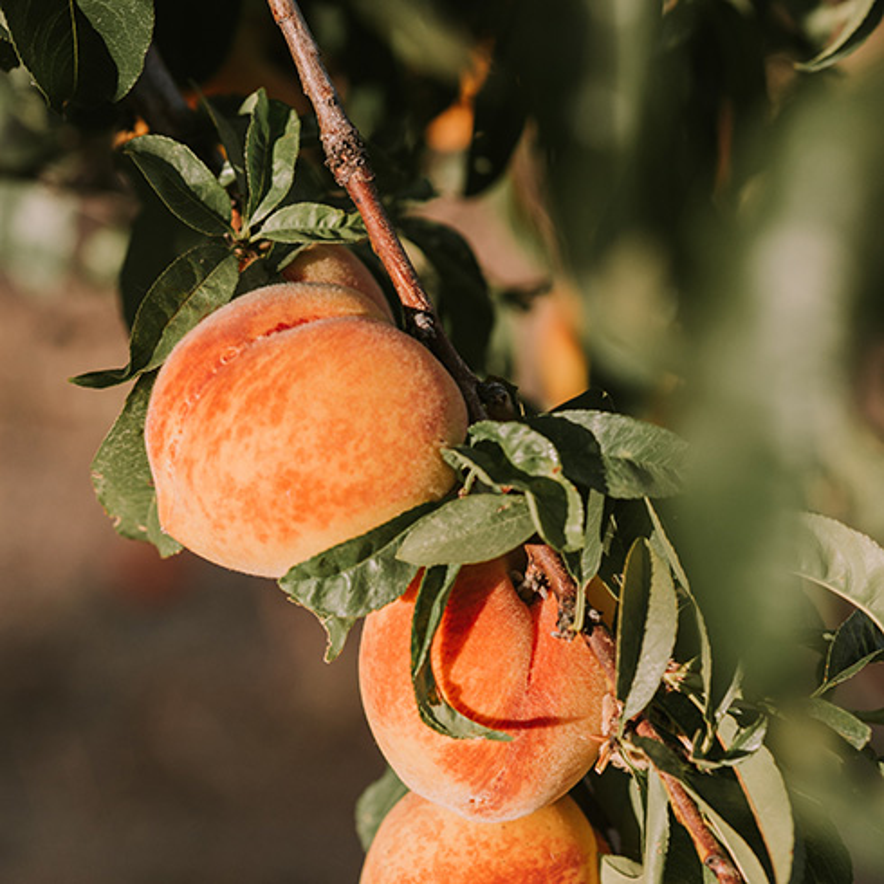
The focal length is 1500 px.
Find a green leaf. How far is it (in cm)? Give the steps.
Pixel: (644, 628)
Edges: (625, 724), (648, 543)
Size in pixels = √((648 - 625)² + (724 - 543)²) = 182 px
True size ≈ 4.4 cm
Depth = focal length × true size / size in pixels = 1500 × 4.4 / 182 = 36.3 cm
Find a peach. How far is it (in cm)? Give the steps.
Pixel: (296, 428)
Edges: (156, 486), (441, 367)
Size in pixels = √((441 - 156)² + (486 - 367)²) = 309 px
True size ≈ 7.5 cm
Depth = focal length × true size / size in pixels = 1500 × 7.5 / 309 = 36.4 cm
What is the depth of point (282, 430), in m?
0.36
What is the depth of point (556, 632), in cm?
38.8
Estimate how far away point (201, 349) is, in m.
0.38
